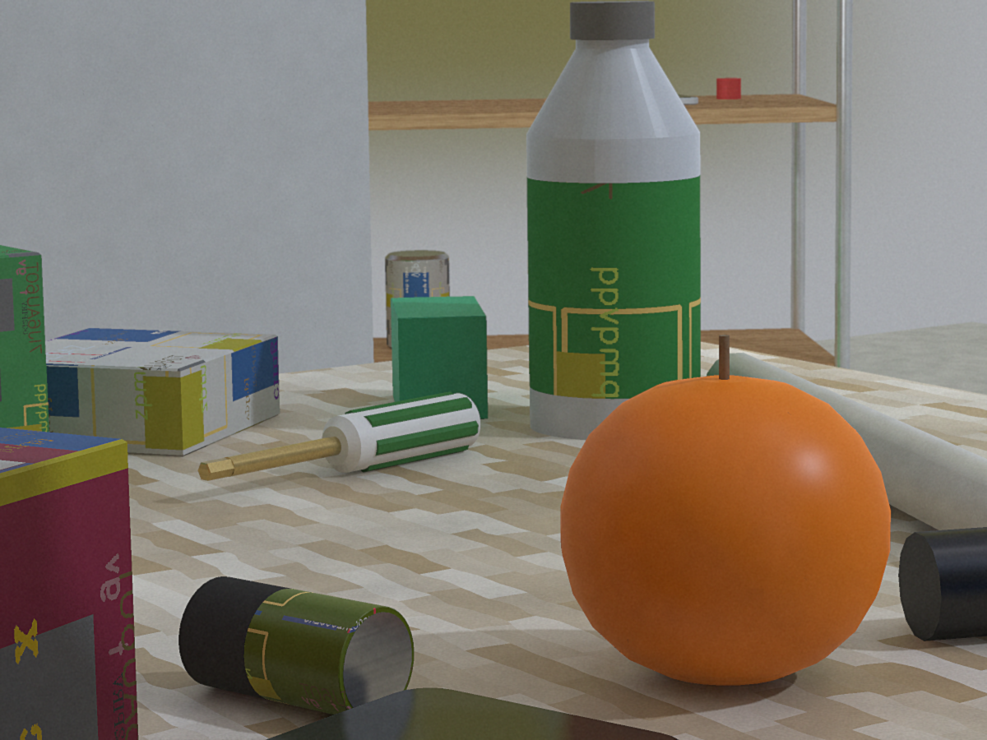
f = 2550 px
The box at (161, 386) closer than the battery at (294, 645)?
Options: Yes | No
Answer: No
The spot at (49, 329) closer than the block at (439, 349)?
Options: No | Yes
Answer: No
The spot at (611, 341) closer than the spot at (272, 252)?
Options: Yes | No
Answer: Yes
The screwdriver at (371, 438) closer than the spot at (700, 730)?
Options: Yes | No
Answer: No
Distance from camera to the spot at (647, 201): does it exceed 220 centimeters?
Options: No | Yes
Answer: No
